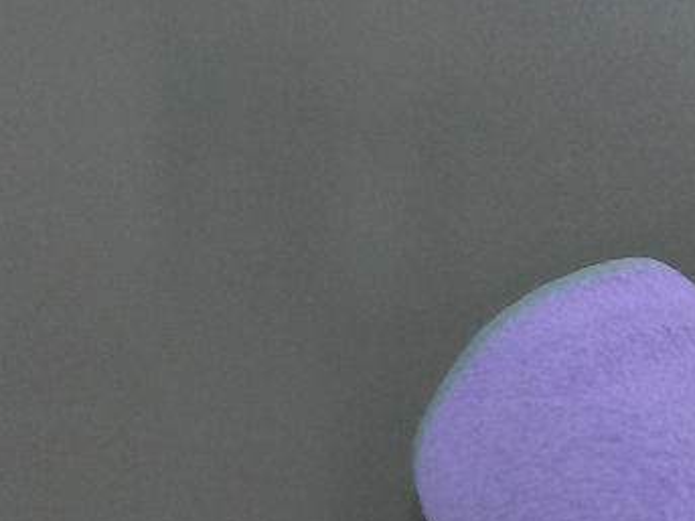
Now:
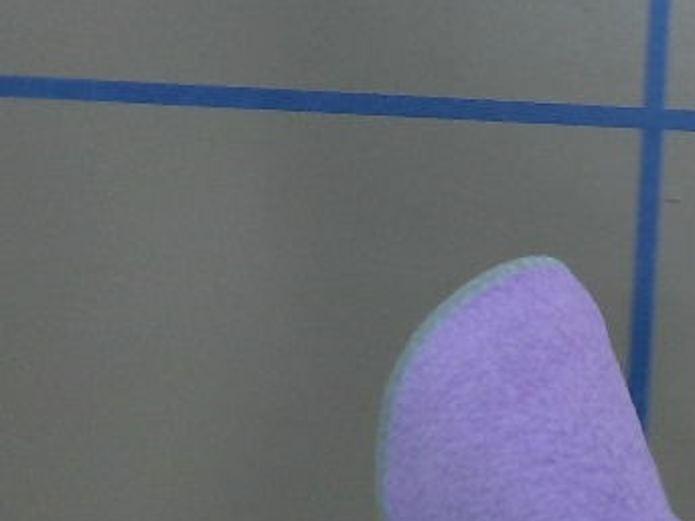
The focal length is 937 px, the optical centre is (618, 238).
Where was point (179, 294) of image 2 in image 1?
out of view
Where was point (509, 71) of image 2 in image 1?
out of view
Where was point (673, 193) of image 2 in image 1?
out of view
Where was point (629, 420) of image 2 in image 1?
moved
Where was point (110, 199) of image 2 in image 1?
out of view
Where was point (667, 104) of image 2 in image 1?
out of view
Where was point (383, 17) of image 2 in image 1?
out of view
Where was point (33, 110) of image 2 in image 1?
out of view
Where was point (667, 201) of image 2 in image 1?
out of view
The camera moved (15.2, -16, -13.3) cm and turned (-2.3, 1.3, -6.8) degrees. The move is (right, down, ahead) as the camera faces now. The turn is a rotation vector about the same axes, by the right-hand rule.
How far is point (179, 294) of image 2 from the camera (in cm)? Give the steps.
Match in image 1: out of view, so can't triangulate
Depth by eye ≈ 41.1 cm
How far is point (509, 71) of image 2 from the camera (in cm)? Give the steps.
Match in image 1: out of view, so can't triangulate
Depth by eye ≈ 43.4 cm
